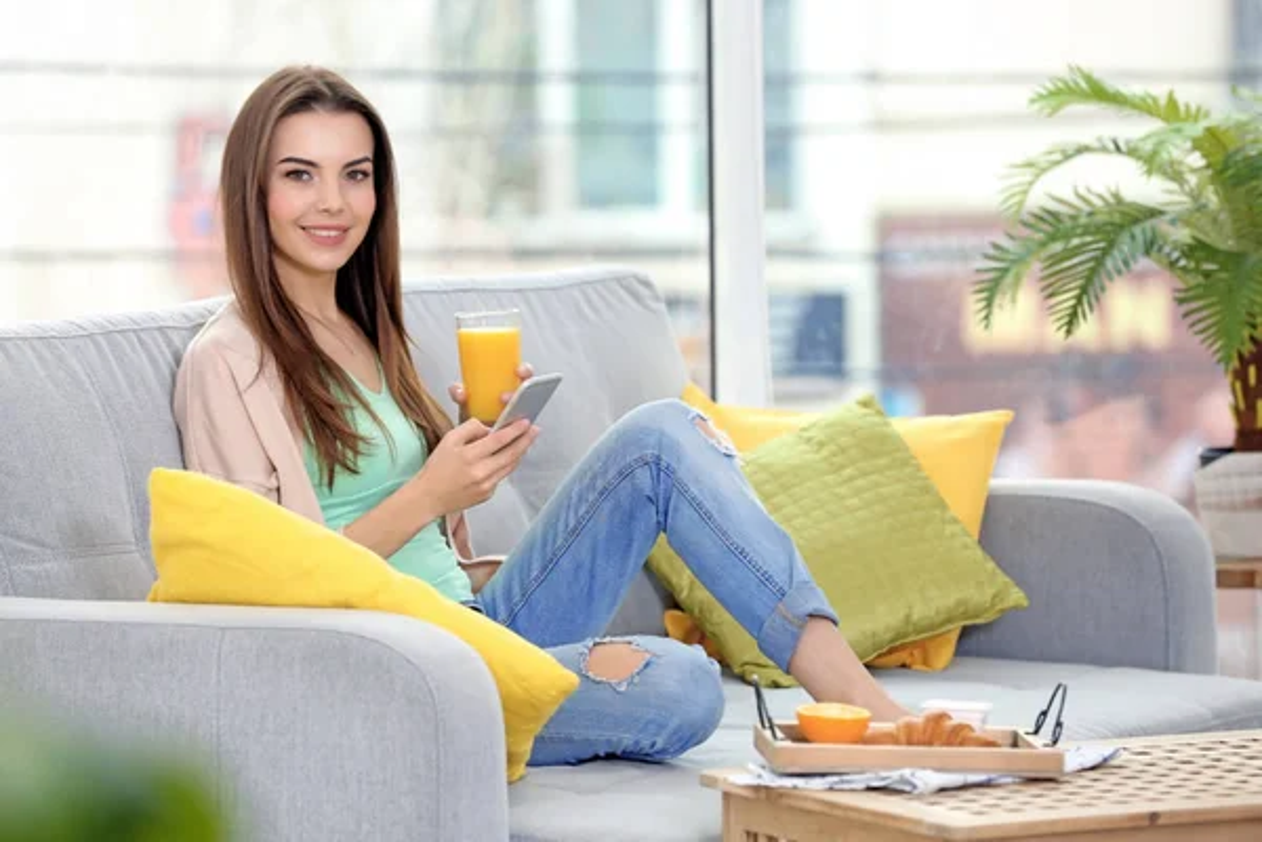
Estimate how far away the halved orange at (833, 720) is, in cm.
396.5
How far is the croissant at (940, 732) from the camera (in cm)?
397.1
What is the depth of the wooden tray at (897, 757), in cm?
392.0
